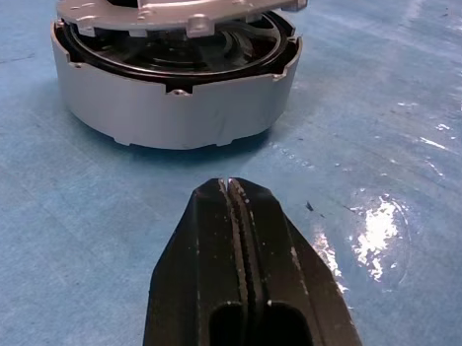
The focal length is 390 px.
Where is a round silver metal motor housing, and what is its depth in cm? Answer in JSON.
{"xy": [176, 57], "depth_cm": 12.5}
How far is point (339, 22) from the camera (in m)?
0.28
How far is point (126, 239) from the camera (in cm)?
11.2
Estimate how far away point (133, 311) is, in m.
0.10
